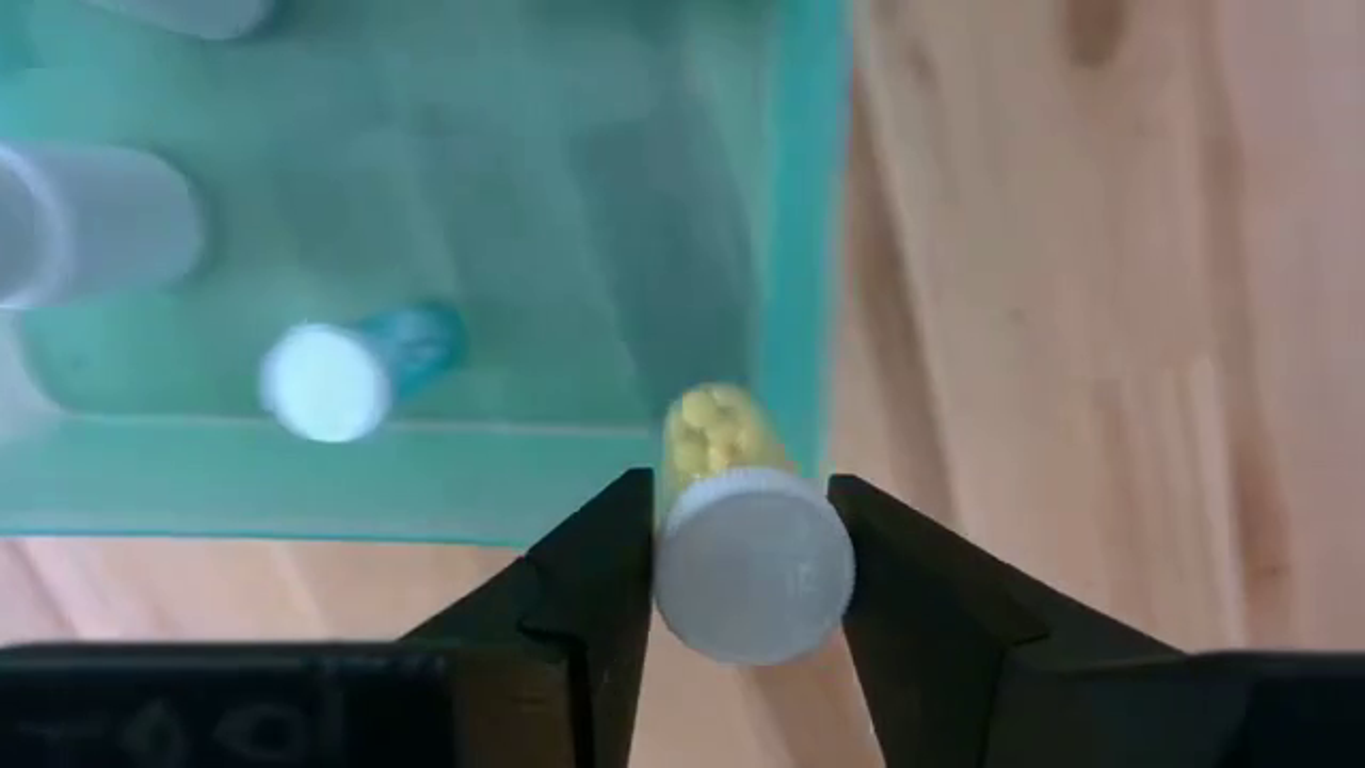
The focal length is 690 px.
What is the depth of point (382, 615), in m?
0.242
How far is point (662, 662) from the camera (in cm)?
24.6
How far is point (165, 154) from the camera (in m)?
0.205
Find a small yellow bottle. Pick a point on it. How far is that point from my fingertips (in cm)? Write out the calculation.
Where the fingertips would meet: at (751, 510), depth: about 11.0 cm
Small yellow bottle: at (756, 547), depth: about 8.6 cm
Ahead = object depth - fingertip depth = 8.6 - 11.0 = -2.4 cm
Right of the fingertips: about -0.2 cm
Down from the fingertips: about 0.0 cm
Straight-line distance = sqrt(ahead^2 + right^2 + down^2) = sqrt((-2.4)^2 + (-0.2)^2 + 0.0^2) = 2.4 cm
